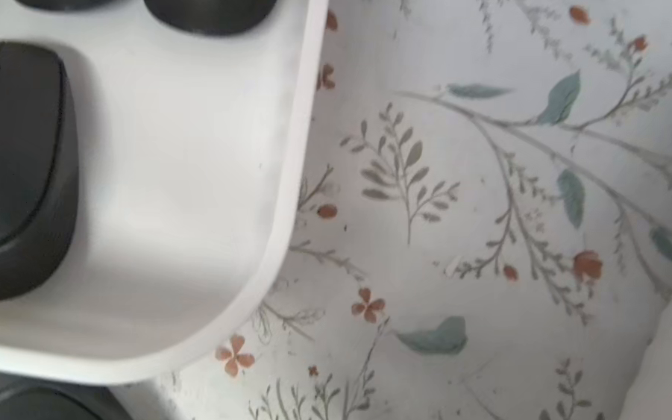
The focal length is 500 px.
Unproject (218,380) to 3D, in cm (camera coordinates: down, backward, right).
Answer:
(6.1, -18.5, -4.6)

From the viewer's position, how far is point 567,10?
24.5cm

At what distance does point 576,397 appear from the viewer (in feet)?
0.656

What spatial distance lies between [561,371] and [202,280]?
5.63 inches

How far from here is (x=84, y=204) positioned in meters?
0.198

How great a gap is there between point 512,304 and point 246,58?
0.482 feet

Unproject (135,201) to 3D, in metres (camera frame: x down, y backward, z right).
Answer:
(-0.003, -0.200, -0.084)

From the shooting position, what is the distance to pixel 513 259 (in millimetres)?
212

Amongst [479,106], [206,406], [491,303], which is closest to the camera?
[206,406]

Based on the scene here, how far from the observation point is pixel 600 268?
8.47 inches

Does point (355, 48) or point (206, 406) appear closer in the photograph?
point (206, 406)

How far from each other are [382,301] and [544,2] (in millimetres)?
148

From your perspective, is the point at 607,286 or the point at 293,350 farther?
the point at 607,286

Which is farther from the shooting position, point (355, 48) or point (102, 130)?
point (355, 48)

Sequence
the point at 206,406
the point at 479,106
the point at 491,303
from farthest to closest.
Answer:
the point at 479,106
the point at 491,303
the point at 206,406

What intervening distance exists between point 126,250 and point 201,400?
6.4cm

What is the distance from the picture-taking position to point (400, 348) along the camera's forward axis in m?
0.197

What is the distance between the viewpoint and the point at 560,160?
22.6 centimetres

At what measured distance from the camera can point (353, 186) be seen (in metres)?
0.212

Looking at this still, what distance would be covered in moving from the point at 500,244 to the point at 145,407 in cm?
15.3

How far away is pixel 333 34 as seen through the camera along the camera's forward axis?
0.230 m

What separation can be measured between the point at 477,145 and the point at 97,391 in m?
0.176

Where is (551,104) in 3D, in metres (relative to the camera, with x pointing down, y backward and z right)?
(-0.041, -0.232, 0.090)
